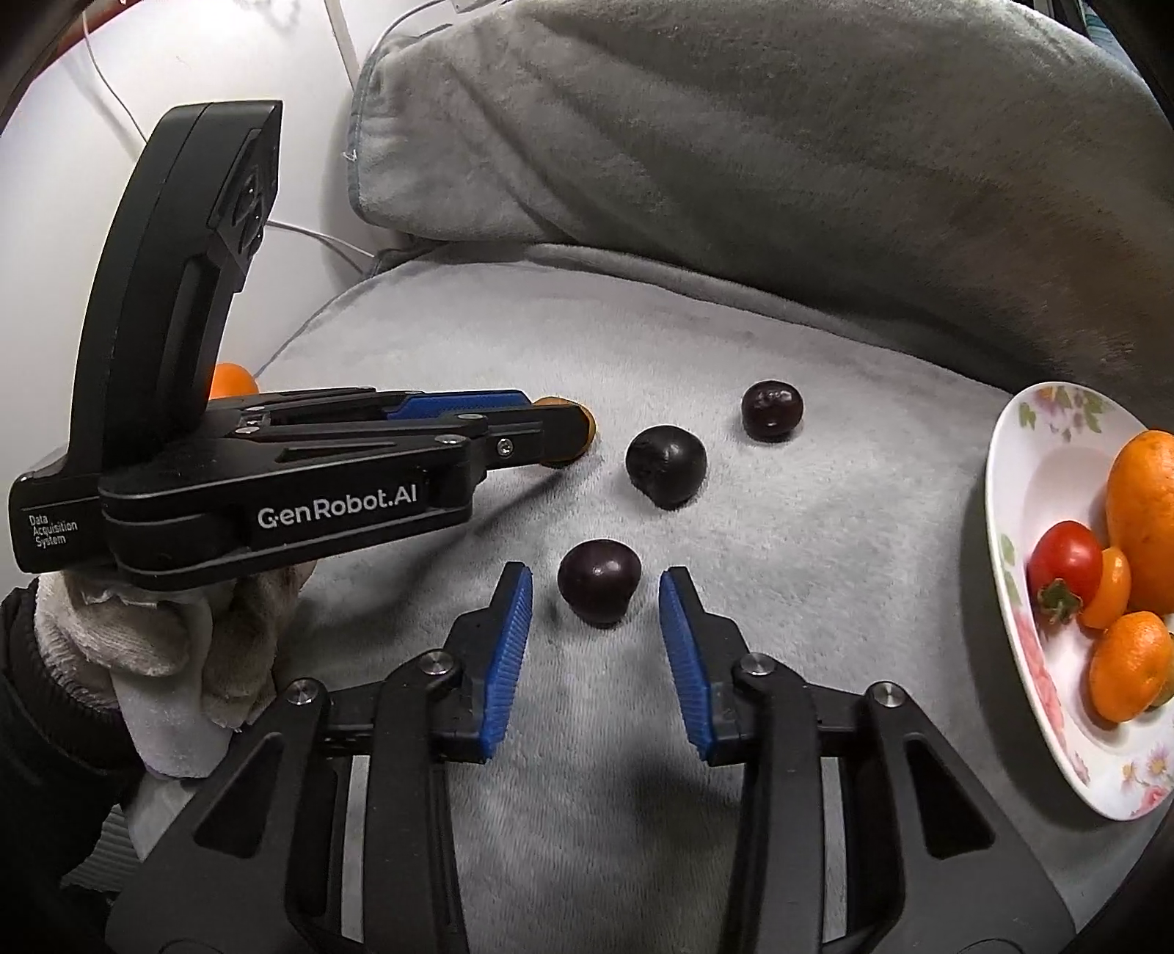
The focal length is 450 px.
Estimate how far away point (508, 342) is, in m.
0.237
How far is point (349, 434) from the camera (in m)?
0.091
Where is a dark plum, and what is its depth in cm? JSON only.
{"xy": [599, 580], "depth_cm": 12.3}
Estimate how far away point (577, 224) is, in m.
0.260
